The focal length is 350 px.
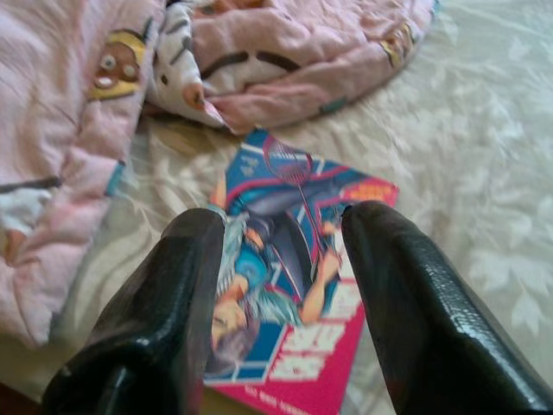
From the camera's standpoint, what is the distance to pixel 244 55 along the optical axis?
29.7 cm

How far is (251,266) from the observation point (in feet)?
0.759

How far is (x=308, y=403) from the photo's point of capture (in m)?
0.193

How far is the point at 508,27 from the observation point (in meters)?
0.414

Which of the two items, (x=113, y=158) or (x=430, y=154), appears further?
(x=430, y=154)

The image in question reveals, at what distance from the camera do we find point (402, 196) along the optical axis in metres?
0.278

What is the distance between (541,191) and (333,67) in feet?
0.679

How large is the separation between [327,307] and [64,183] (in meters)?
0.200

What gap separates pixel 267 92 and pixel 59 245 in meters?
0.195

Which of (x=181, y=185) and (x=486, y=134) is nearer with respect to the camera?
(x=181, y=185)

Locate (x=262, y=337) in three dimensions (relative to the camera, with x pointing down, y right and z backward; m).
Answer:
(0.082, -0.006, -0.210)

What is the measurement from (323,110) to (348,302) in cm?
17.7

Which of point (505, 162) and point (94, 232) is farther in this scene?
point (505, 162)

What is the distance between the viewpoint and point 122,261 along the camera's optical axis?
0.235m

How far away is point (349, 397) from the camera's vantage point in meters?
0.203

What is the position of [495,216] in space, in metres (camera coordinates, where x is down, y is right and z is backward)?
(0.010, 0.178, -0.272)

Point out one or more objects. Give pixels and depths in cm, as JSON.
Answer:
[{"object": "colourful magazine", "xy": [294, 225], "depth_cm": 24.9}]

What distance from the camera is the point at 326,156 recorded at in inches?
11.62
